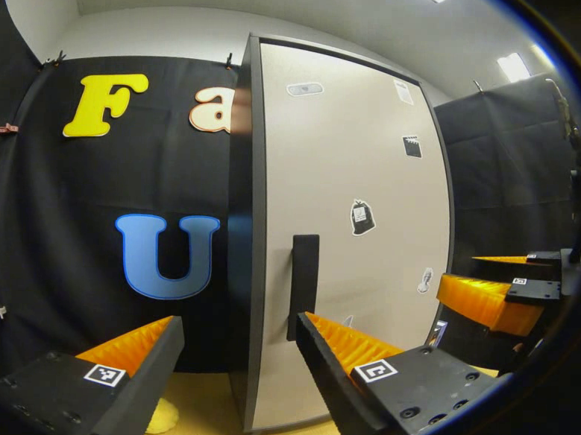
I want to know how far the point at (157, 284) is from the point at (119, 129). Give it in centimetres.

Best guess: 60.9 cm.

How far is the point at (274, 89) to the point at (36, 211) (centimetres)?

It comes to 80.0 cm.

Would you say the point at (274, 89) lies more than 20 cm from where the camera is? True or false?

true

I want to know how far the point at (365, 348) is from the camera. Give it in centimetres.

Close to 10.4 cm.

